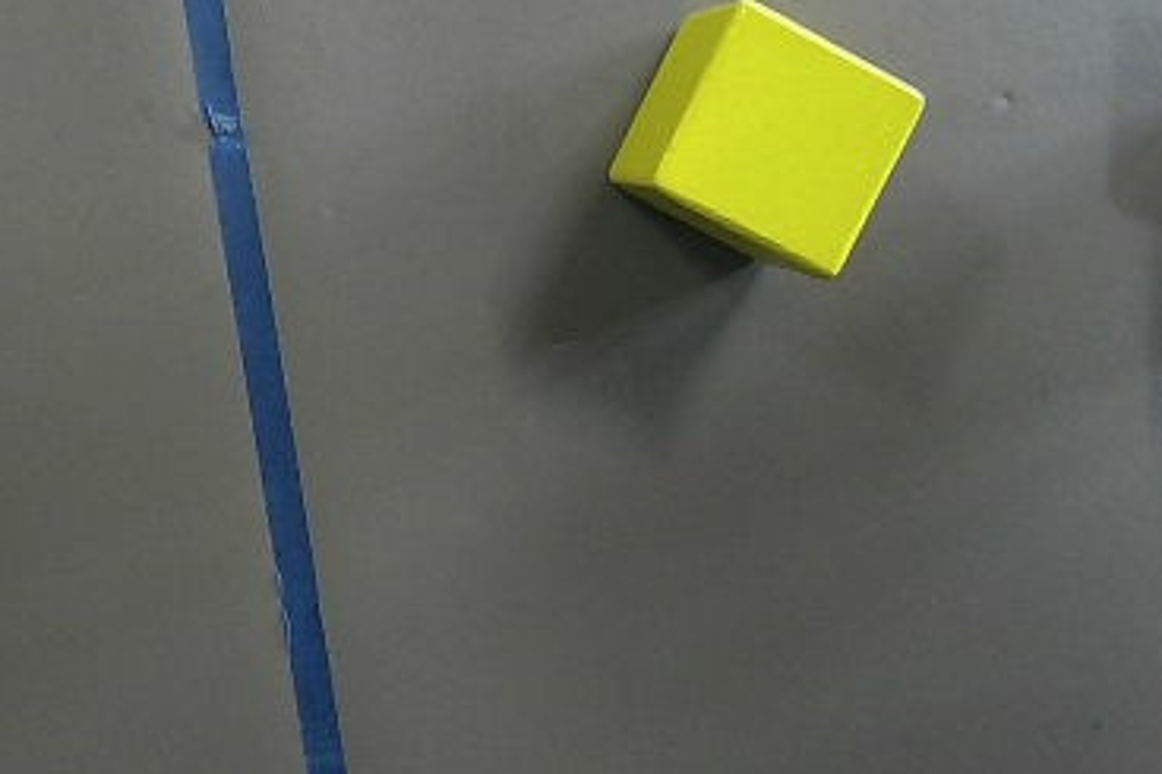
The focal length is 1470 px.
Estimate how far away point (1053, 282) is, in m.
0.392
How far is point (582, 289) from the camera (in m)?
0.382
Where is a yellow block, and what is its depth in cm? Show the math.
Position in the image: (768, 134)
Endpoints: (657, 80), (880, 191)
Span in pixels = √((880 − 657)² + (191 − 80)²) = 249 px
Actual span ≈ 5.9 cm
Distance from the camera = focal length × actual span / span in pixels = 1470 × 5.9 / 249 = 34.8 cm
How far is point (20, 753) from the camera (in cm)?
37.3
